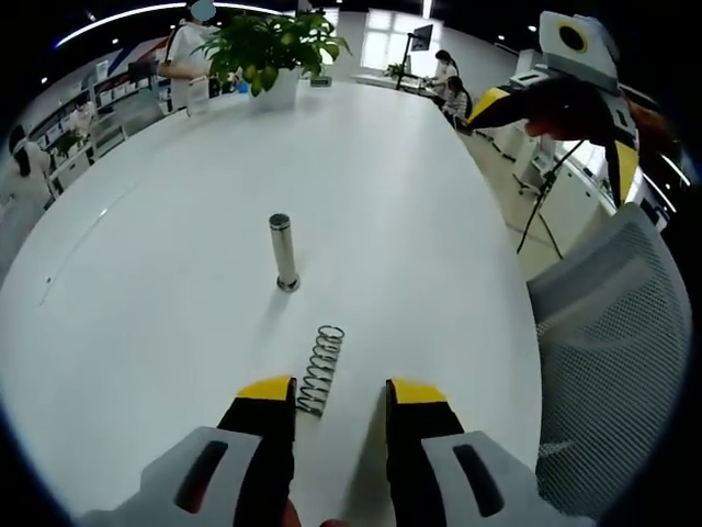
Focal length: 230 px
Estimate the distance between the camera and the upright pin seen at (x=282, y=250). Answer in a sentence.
Its depth is about 0.131 metres.
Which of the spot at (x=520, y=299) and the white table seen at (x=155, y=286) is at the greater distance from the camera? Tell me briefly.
The spot at (x=520, y=299), by depth.
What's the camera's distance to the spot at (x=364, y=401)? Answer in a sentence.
Its depth is about 0.117 metres.
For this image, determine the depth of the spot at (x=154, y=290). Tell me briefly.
Close to 0.143 metres.
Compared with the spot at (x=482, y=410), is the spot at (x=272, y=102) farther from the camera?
Yes.
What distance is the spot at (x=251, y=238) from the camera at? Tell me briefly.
Maybe 0.186 metres.
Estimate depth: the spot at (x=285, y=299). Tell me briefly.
Roughly 0.154 metres from the viewpoint.
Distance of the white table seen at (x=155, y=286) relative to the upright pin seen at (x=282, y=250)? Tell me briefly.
Around 0.124 metres.
